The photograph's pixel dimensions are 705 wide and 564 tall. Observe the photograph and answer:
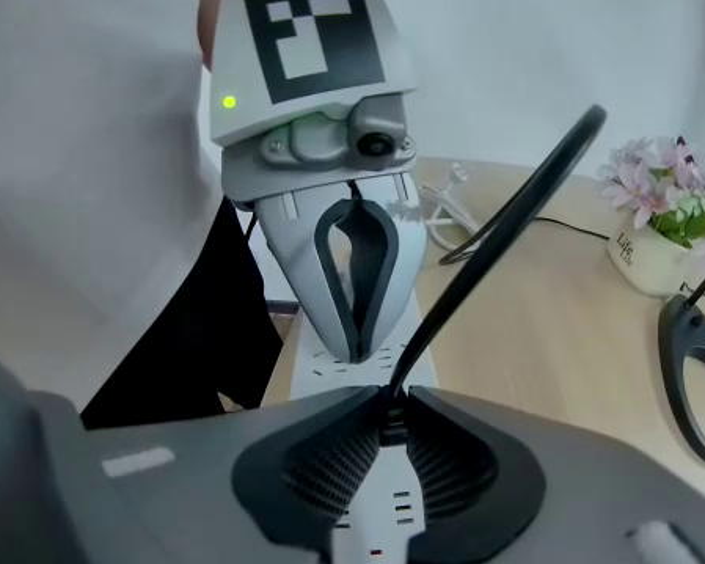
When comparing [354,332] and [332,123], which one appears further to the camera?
[354,332]

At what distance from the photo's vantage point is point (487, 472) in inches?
1.75

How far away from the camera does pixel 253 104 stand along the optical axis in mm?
83

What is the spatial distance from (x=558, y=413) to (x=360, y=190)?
0.207m

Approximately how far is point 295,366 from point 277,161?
125 mm

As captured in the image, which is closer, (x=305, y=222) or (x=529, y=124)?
(x=305, y=222)

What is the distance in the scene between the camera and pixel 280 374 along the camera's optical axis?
0.187m

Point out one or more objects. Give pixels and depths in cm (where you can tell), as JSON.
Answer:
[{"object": "black cord", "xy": [501, 227]}, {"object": "plug", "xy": [391, 428], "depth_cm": 10.6}]

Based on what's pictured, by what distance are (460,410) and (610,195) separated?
310 millimetres

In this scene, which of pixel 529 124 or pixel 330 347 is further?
pixel 529 124

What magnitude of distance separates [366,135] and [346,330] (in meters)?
0.099

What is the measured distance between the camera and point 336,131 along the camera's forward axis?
10.2 centimetres

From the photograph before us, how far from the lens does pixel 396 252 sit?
0.424ft

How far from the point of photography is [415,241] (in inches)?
5.12

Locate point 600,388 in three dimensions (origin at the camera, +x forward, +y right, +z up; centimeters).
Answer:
(12.2, 19.8, -9.3)

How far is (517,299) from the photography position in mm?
207

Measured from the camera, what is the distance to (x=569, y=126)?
0.441m

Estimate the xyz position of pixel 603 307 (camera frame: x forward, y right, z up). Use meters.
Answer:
(0.175, 0.274, -0.032)
